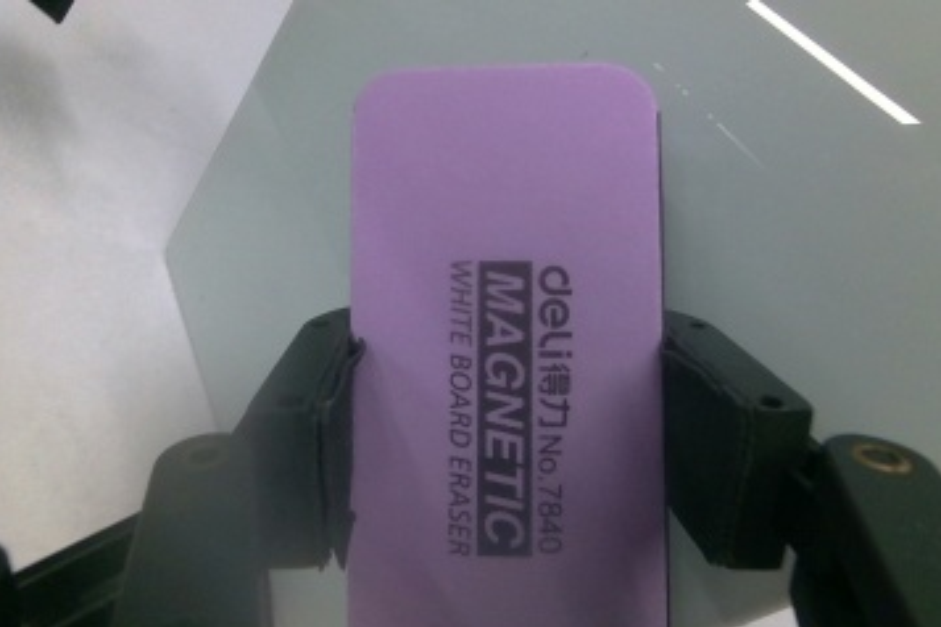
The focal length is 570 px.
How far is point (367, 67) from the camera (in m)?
0.165
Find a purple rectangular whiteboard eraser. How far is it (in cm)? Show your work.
Pixel: (507, 541)
Edges: (367, 349), (657, 349)
Size in pixels = 657 − 367 = 290 px
Physical size ≈ 4.5 cm
Depth = focal length × physical size / size in pixels = 570 × 4.5 / 290 = 8.8 cm
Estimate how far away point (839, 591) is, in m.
0.062
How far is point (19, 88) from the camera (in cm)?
29.2
